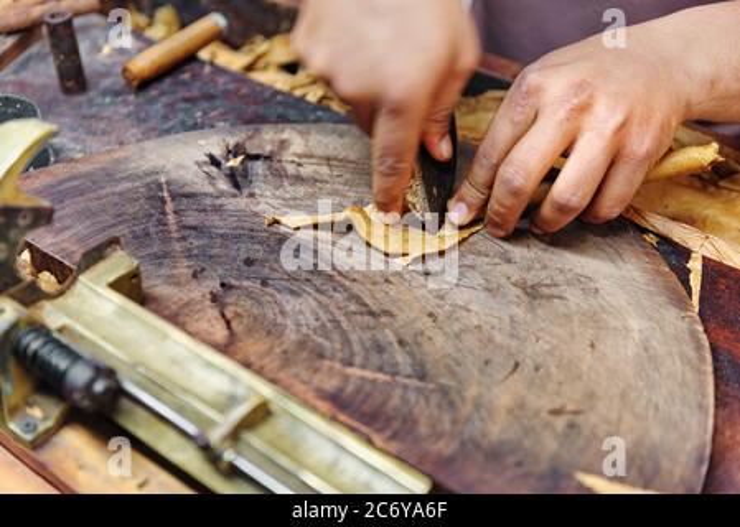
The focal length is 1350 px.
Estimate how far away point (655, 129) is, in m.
0.77
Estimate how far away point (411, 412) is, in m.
0.67
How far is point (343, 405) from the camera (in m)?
0.67
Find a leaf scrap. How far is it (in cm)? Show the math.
Position in the image: (384, 233)
Opposite edges: (269, 216), (480, 229)
Span in the image = √((480 - 269)² + (229 - 216)²) = 211 px
Actual span ≈ 12.0 cm
Distance = focal length · actual span / span in the image = 1350 · 12.0 / 211 = 76.8 cm
